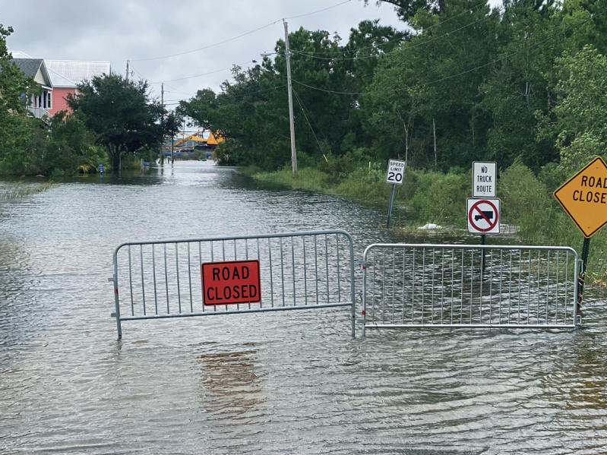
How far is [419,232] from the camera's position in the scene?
20.3 metres

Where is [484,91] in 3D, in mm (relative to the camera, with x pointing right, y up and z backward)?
(9924, 7464, -45333)

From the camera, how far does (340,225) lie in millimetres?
22405

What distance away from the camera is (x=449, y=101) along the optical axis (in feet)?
166

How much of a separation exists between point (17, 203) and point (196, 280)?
65.9ft

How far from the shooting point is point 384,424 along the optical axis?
6.18 metres

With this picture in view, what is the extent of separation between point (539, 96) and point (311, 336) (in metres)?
36.5

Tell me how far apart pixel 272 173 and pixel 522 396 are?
5630 cm

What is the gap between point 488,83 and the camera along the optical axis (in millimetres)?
45552

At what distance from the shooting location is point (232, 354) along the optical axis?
27.6 feet

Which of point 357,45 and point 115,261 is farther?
point 357,45

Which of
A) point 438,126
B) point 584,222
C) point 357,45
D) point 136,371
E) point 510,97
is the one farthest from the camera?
point 357,45

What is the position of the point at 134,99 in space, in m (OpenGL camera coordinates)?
(-15.07, 11.35, -73.53)

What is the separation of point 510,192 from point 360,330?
1396 cm

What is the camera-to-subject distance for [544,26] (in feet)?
144

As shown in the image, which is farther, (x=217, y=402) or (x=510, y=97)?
(x=510, y=97)

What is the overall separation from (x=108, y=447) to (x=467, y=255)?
1143cm

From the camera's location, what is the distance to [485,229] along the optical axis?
1254 cm

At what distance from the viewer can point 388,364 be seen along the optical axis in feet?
26.0

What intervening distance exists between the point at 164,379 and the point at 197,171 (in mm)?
72549

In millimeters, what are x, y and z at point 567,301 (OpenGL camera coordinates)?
(3493, -976, -10940)

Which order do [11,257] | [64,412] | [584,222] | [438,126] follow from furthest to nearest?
[438,126] → [11,257] → [584,222] → [64,412]

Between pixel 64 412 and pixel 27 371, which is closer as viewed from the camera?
pixel 64 412
